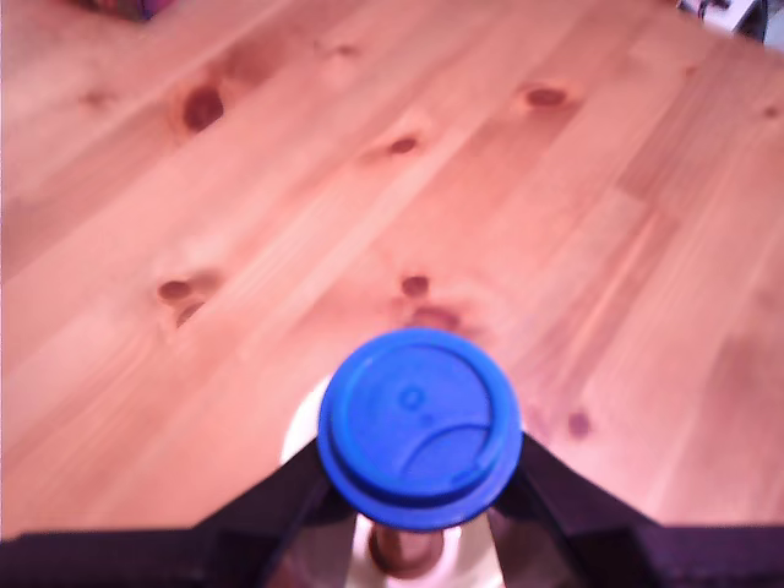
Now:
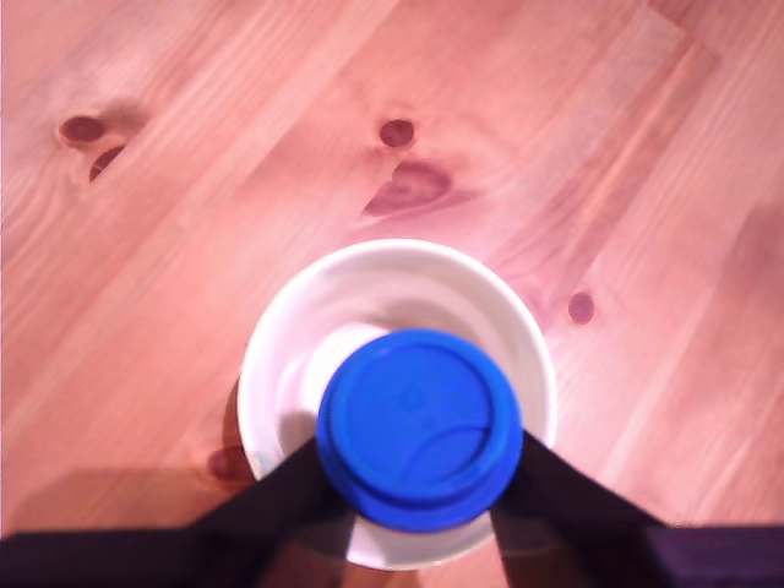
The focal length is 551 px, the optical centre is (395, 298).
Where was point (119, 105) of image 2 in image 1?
[204, 272]
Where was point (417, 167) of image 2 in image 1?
[431, 311]
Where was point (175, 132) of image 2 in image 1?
[244, 290]
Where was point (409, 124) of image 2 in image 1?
[425, 279]
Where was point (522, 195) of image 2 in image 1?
[520, 331]
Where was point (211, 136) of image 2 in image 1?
[270, 292]
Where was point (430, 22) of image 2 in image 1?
[440, 206]
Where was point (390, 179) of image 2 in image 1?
[409, 320]
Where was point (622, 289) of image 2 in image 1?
[615, 409]
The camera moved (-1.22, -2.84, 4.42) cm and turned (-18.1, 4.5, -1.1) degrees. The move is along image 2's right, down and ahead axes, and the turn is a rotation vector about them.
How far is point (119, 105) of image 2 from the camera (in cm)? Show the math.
Same point in image 1: (204, 272)
Lens distortion: small
With the camera's turn undone = (204, 272) rotated by (18.1, -4.5, 1.1) degrees = (140, 80)
Shift in y = 80 - 105 = -25 px
Pixels from centre = 80 - 298 = -218 px
Depth = (focal length * move down - pixels from centre * move ahead) / shift = (551 * (-2.84) - (-218) * 4.42) / (-25) = (-1564.84 - (-963.56)) / (-25) = -601.28 / (-25) = 24.1 cm
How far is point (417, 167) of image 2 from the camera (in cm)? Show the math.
Same point in image 1: (431, 311)
Lens distortion: small
With the camera's turn undone = (431, 311) rotated by (18.1, -4.5, 1.1) degrees = (389, 133)
Shift in y = 133 - 167 = -34 px
Pixels from centre = 133 - 298 = -165 px
Depth = (focal length * move down - pixels from centre * move ahead) / shift = (551 * (-2.84) - (-165) * 4.42) / (-34) = (-1564.84 - (-729.3)) / (-34) = -835.54 / (-34) = 24.6 cm
